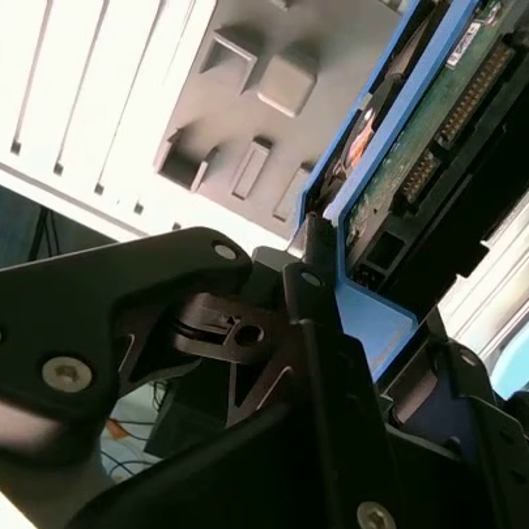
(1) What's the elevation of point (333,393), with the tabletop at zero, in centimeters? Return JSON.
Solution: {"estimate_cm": 40.7}
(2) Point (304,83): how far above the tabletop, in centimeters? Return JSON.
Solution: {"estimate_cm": 14.4}
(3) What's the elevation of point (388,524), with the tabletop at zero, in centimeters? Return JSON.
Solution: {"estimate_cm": 42.9}
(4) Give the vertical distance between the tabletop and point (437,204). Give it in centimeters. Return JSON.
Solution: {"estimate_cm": 34.7}
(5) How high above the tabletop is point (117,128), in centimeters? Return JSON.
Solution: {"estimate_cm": 0.0}
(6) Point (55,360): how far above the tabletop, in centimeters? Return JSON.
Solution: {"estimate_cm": 41.7}
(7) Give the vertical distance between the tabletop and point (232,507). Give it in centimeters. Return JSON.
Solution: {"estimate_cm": 42.9}
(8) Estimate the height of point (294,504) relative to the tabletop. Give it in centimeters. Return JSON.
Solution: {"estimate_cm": 42.6}
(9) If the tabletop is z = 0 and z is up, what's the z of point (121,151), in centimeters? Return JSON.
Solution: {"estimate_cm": 0.0}
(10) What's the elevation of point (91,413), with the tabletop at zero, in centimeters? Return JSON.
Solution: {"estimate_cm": 42.3}
